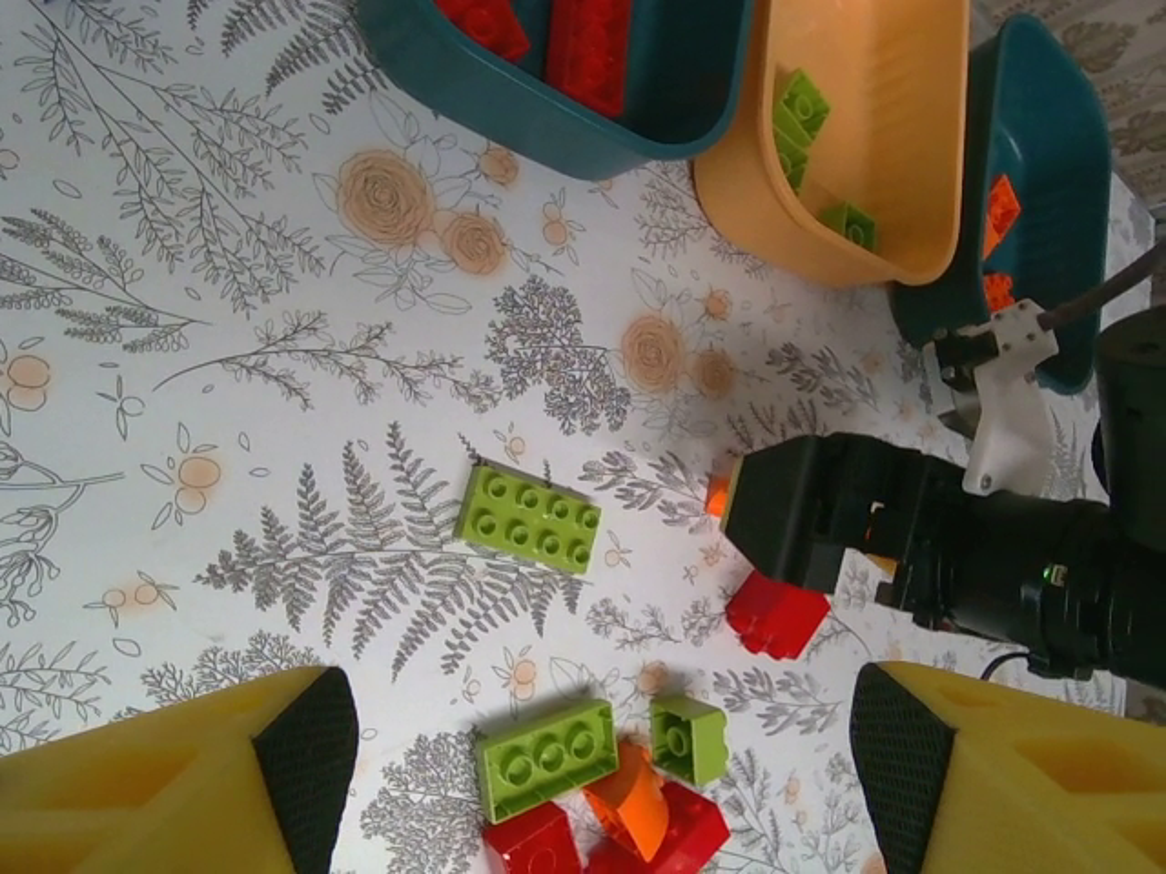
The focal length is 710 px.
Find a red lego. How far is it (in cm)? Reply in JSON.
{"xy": [589, 28], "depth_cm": 32.0}
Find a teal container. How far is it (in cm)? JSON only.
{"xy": [685, 59], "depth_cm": 33.7}
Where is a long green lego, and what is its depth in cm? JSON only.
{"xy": [556, 754], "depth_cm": 30.6}
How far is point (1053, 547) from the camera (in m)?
0.24
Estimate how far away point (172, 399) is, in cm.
24.3
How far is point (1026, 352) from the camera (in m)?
0.29
